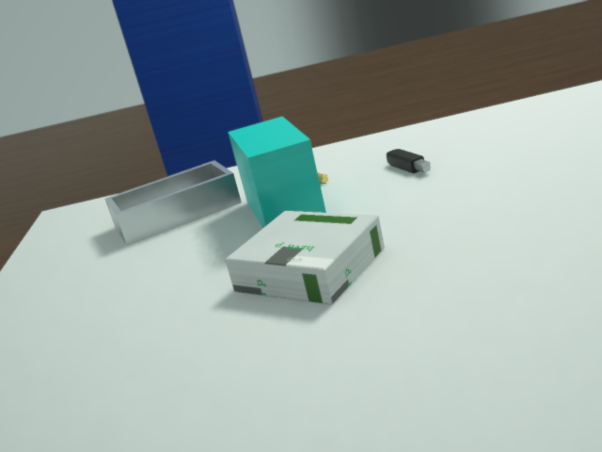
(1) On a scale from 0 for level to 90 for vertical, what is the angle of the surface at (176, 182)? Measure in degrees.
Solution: about 89 degrees
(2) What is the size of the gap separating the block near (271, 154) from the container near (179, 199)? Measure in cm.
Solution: about 0.6 cm
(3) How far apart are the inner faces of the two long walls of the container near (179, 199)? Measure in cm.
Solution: about 4.2 cm
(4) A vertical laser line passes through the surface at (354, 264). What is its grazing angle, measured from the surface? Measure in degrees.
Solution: about 0 degrees
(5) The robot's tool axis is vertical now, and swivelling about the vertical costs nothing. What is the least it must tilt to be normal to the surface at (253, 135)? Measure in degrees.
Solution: about 0 degrees
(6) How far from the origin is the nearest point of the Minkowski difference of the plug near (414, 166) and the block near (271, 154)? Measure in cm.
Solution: about 7.9 cm
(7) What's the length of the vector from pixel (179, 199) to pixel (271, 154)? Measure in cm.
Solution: about 11.3 cm
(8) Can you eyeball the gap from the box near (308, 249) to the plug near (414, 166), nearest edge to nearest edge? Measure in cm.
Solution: about 12.1 cm
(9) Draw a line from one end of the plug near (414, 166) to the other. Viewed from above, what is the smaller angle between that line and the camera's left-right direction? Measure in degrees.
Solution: about 62 degrees
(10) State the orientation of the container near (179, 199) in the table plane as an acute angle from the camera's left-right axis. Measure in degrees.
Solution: about 25 degrees
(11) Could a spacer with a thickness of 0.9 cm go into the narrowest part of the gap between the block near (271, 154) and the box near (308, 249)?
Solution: yes
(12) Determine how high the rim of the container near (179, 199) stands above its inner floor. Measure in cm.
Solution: about 2.3 cm
